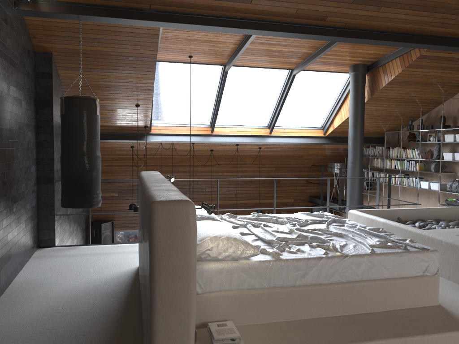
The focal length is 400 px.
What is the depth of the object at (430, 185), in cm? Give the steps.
Edge pixels: (420, 185), (439, 186)
Real size ~ 36.8 cm
Size in pixels = sqrt((439 - 420)**2 + (186 - 185)**2) = 19 px
Distance = focal length * real size / size in pixels = 400 * 36.8 / 19 = 774.7 cm
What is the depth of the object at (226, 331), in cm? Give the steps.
Edge pixels: (209, 332), (237, 329)
Real size ~ 17.3 cm
Size in pixels = sqrt((237 - 209)**2 + (332 - 329)**2) = 28 px
Distance = focal length * real size / size in pixels = 400 * 17.3 / 28 = 247.1 cm
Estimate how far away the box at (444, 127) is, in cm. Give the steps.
Edge pixels: (433, 127), (450, 126)
Real size ~ 33.7 cm
Size in pixels = sqrt((450 - 433)**2 + (127 - 126)**2) = 17 px
Distance = focal length * real size / size in pixels = 400 * 33.7 / 17 = 792.9 cm
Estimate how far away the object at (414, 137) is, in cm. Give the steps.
Edge pixels: (407, 138), (423, 138)
Real size ~ 34.3 cm
Size in pixels = 423 - 407 = 16 px
Distance = focal length * real size / size in pixels = 400 * 34.3 / 16 = 857.5 cm
